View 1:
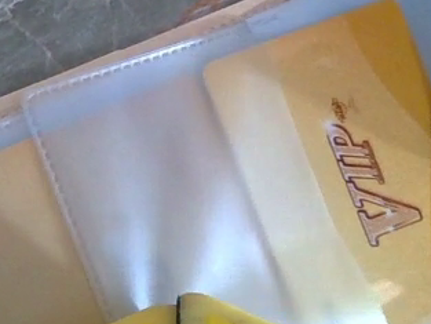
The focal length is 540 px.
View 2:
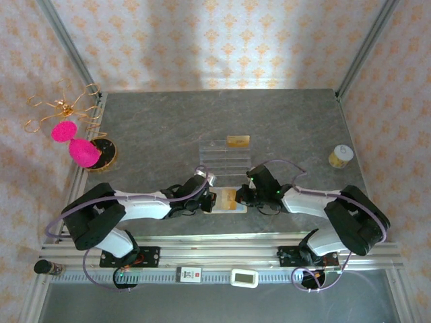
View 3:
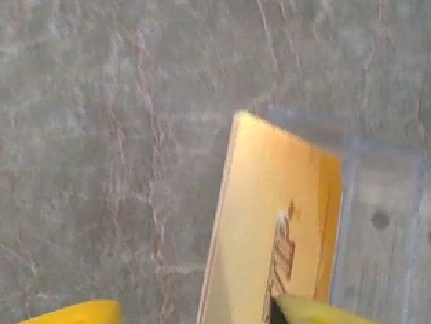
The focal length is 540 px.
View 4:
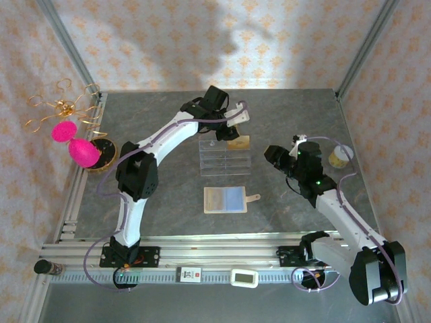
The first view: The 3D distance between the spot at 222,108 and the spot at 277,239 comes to 0.03 metres.
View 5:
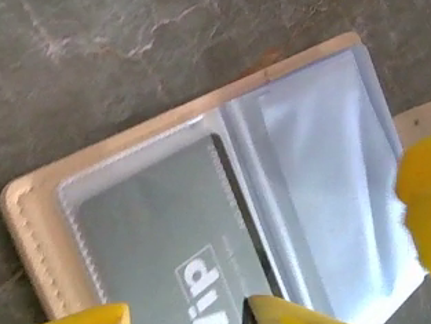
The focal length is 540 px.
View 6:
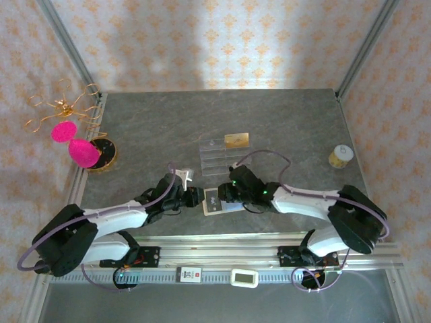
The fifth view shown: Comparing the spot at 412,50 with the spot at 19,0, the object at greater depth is the spot at 412,50.
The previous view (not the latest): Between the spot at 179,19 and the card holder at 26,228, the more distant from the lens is the spot at 179,19.
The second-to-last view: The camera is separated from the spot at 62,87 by 0.14 metres.
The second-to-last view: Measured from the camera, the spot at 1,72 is 0.13 metres away.
